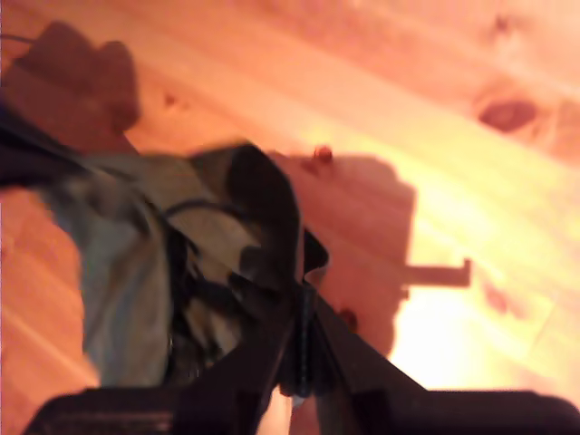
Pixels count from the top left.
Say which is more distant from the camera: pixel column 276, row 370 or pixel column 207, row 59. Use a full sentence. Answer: Of pixel column 276, row 370 and pixel column 207, row 59, the camera is farther from pixel column 207, row 59.
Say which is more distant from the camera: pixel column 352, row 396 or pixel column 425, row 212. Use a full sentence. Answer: Of pixel column 352, row 396 and pixel column 425, row 212, the camera is farther from pixel column 425, row 212.
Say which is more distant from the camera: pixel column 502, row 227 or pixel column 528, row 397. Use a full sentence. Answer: Of pixel column 502, row 227 and pixel column 528, row 397, the camera is farther from pixel column 502, row 227.
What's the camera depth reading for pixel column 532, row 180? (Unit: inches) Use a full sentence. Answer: Pixel column 532, row 180 lies at roughly 12.0 in from the camera.
